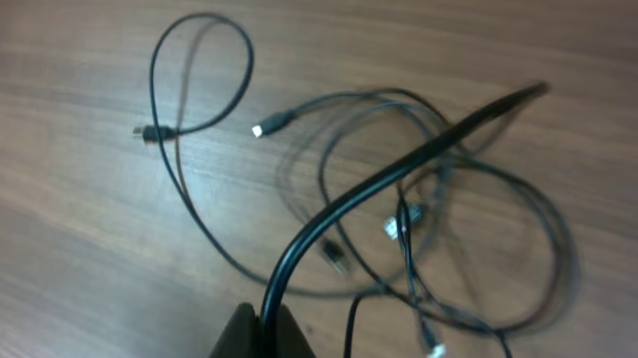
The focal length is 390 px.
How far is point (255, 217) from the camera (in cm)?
36.1
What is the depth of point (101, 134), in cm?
43.1
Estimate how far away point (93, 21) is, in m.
0.47
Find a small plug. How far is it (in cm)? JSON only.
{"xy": [276, 121], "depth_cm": 37.2}
